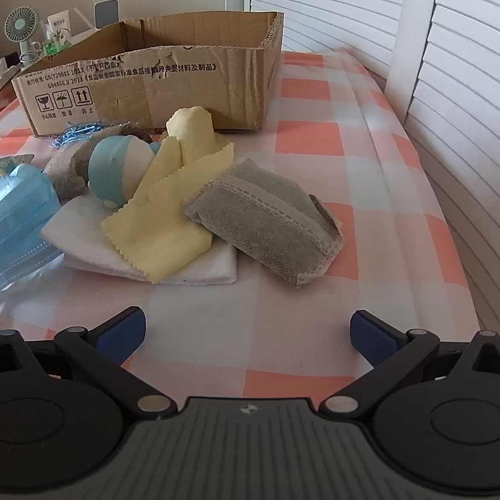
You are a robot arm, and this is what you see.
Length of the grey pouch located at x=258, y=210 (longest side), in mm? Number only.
83
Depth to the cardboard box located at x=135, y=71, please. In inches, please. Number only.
8.6
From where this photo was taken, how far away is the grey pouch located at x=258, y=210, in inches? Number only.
6.7
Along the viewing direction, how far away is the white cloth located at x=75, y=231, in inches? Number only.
6.4
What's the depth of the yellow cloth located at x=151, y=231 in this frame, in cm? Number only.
17.1
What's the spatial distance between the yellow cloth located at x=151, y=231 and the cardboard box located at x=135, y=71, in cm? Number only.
14.2
